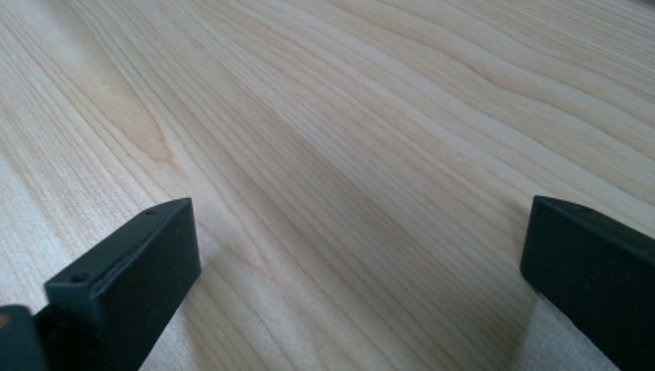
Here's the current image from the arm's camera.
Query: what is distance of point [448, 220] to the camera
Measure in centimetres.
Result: 13.2
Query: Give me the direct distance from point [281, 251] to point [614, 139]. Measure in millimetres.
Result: 153
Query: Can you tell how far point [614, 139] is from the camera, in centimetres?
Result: 14.8
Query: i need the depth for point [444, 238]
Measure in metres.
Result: 0.129
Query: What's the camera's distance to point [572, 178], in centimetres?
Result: 14.1
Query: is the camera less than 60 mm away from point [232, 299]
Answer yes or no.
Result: No.
